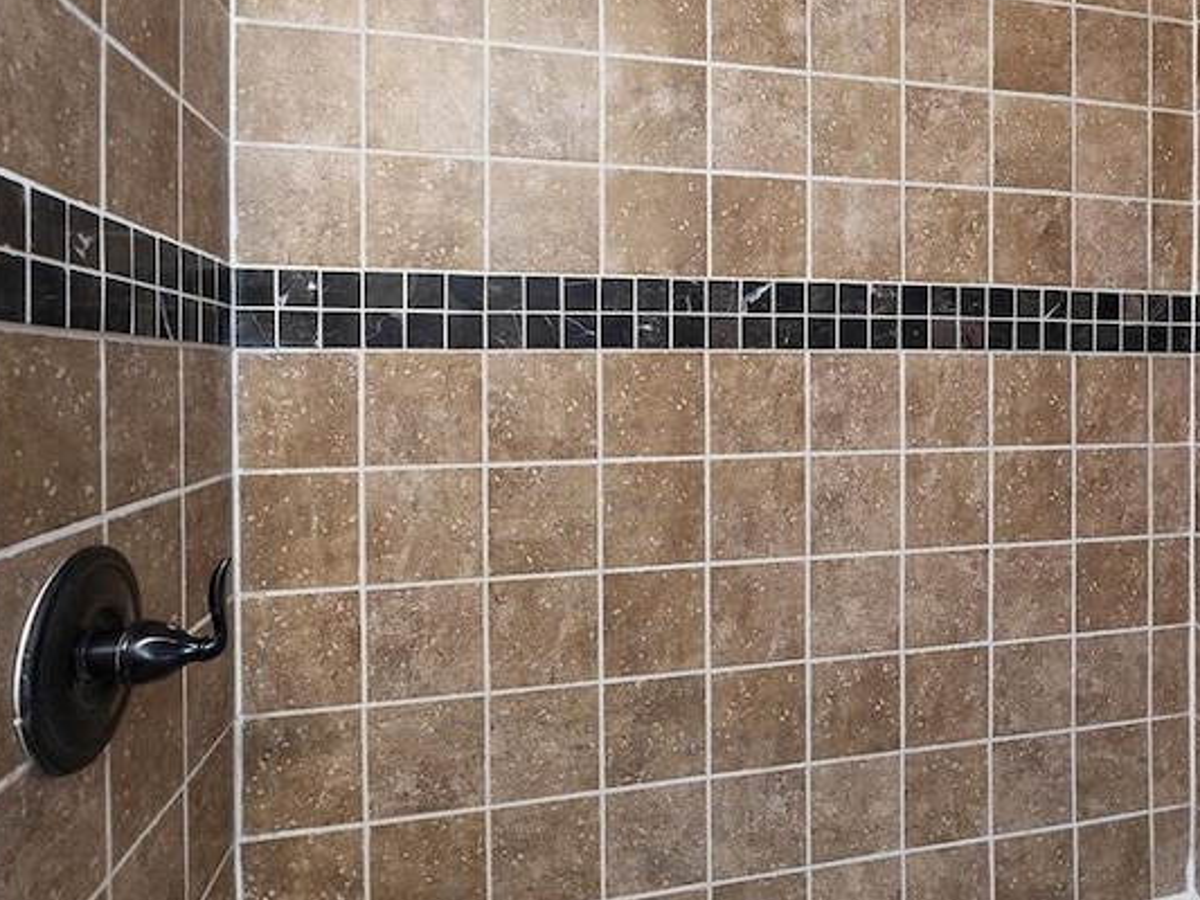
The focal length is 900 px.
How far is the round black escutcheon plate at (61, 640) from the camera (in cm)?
68.0
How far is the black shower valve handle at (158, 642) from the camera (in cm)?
71.6
